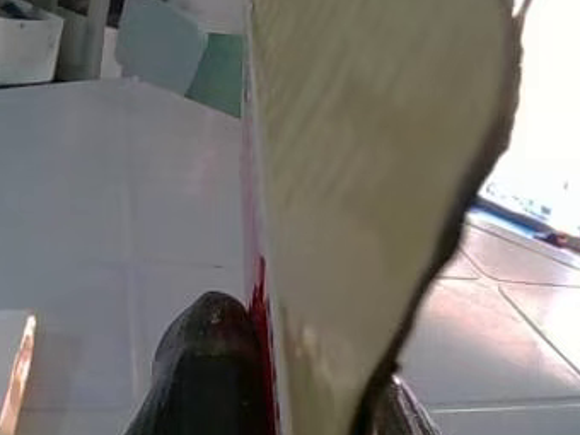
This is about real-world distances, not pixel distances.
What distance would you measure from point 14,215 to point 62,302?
3.17 inches

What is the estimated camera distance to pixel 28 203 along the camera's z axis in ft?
1.145

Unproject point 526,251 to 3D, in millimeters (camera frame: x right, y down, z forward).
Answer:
(162, 25, 507)

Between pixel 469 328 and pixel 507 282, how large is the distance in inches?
3.30

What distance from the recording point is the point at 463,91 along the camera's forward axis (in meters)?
0.069

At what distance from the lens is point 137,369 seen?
9.88 inches

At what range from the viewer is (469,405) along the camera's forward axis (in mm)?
302

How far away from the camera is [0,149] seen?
403mm

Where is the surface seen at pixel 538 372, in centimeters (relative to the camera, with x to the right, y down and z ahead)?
(11.9, 7.6, 35.0)

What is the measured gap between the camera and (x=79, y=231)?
0.338 meters

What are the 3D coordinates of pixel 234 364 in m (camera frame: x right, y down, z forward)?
(-0.006, 0.015, 0.072)

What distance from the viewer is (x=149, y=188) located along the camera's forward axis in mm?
415

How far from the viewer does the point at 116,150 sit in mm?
458

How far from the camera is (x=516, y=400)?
1.047 feet
